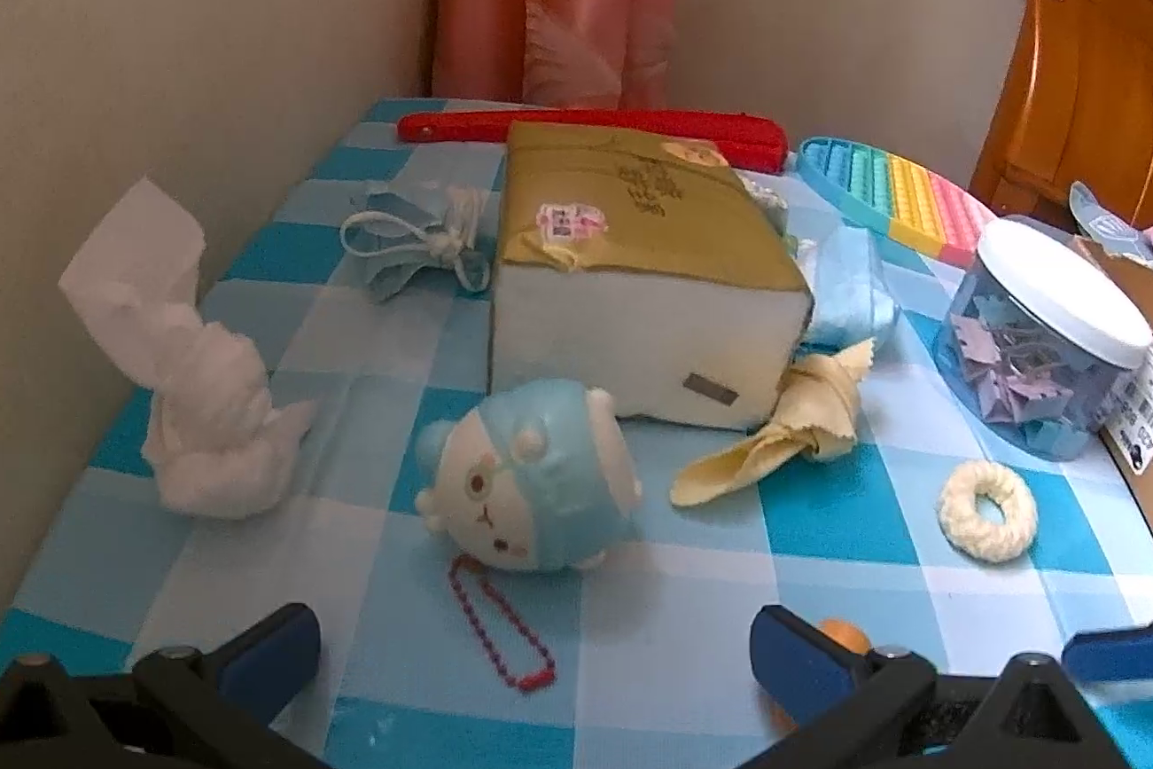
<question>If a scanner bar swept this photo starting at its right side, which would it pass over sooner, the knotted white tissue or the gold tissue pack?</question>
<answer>the gold tissue pack</answer>
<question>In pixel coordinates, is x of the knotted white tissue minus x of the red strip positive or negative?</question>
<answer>negative</answer>
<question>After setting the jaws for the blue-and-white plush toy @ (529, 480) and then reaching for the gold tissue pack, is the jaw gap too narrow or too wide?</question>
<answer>too narrow</answer>
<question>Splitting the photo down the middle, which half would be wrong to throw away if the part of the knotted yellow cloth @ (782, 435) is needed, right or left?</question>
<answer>right</answer>
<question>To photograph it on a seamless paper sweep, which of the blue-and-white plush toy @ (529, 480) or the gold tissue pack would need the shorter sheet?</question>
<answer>the blue-and-white plush toy</answer>
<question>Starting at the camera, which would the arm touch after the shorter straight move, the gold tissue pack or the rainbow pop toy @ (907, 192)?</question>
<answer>the gold tissue pack</answer>
